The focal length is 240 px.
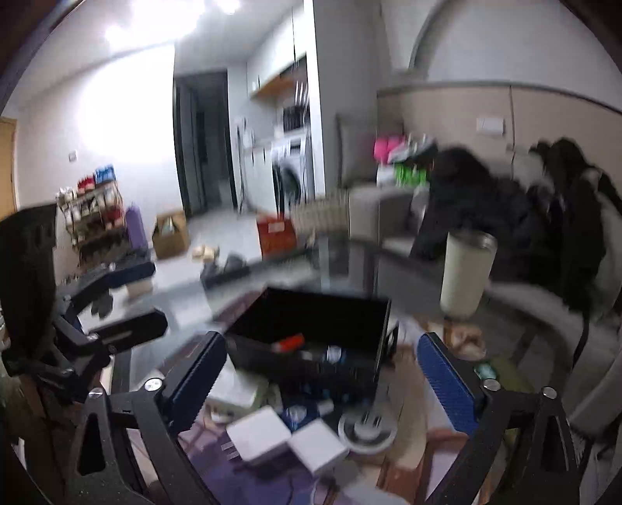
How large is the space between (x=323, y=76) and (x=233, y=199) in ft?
7.630

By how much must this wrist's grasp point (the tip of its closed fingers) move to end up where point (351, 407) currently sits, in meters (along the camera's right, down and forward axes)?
(0.032, 0.116, 0.104)

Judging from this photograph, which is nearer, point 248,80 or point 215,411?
point 215,411

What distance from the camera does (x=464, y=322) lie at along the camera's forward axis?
342 mm

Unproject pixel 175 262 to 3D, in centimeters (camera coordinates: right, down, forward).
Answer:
(-128.0, -7.0, 180.6)

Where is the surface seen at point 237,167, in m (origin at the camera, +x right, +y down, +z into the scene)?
(-1.156, -1.420, 2.913)

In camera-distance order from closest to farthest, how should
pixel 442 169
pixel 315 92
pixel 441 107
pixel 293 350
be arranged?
pixel 293 350 < pixel 442 169 < pixel 441 107 < pixel 315 92

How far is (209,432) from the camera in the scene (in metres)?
0.200

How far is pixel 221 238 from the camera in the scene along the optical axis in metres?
2.247

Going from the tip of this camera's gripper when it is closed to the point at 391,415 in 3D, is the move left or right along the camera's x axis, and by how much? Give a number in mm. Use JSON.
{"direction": "right", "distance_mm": 70}

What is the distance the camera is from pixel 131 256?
122.4 centimetres

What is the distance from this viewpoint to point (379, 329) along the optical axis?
317 millimetres

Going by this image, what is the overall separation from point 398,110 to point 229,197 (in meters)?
2.667

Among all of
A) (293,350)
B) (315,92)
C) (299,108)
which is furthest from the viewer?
(299,108)

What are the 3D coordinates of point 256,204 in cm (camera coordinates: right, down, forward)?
(-83.5, -85.3, 289.9)

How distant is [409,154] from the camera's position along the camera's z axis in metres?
1.155

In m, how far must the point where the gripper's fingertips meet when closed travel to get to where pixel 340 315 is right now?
0.202

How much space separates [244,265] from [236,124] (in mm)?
3025

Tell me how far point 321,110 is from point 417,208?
93.8 centimetres

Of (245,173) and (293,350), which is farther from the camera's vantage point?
(245,173)

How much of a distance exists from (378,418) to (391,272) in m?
0.380

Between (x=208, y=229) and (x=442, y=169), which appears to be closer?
(x=442, y=169)

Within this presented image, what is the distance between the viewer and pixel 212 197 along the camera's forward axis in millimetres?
3182

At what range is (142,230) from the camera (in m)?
1.806

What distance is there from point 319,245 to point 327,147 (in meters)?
1.034

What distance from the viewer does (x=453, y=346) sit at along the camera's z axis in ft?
0.973

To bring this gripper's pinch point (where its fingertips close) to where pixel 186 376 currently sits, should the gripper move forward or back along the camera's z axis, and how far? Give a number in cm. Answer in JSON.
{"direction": "back", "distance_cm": 5.5}
